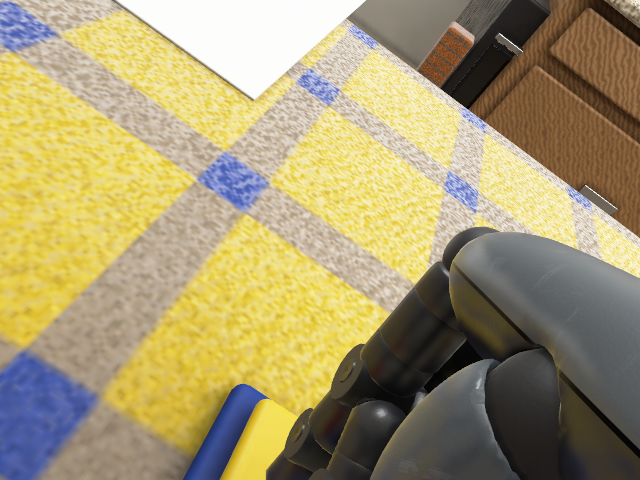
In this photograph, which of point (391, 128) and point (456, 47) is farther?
point (456, 47)

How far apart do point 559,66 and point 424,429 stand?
1.541 meters

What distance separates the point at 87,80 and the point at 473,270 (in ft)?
0.982

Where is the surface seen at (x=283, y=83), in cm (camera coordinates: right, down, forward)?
(-3.0, -13.0, 46.6)

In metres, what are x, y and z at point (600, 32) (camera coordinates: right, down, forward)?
(0.673, -0.498, 1.342)

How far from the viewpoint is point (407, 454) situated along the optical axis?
0.289 feet

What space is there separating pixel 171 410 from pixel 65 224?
0.334ft

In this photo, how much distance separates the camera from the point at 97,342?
232 millimetres

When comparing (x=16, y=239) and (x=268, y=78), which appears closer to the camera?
(x=16, y=239)

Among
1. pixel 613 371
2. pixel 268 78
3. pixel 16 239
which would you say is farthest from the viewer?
pixel 268 78

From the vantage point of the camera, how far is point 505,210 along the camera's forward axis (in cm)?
53.5

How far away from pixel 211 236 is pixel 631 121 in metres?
1.468

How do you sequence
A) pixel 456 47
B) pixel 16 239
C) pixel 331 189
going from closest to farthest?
pixel 16 239
pixel 331 189
pixel 456 47

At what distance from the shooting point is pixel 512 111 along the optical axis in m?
1.499

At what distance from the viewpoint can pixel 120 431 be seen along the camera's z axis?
21.4 cm

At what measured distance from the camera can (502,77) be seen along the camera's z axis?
1.490 m

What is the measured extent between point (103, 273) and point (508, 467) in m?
0.218

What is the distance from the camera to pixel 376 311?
33.9 centimetres

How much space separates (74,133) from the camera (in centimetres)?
30.3

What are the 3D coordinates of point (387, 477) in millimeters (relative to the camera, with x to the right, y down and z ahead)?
(11, 38, 90)

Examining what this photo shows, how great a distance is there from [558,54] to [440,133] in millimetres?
1007

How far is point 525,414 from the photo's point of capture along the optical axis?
0.257 ft

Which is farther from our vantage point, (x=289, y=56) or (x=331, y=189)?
(x=289, y=56)
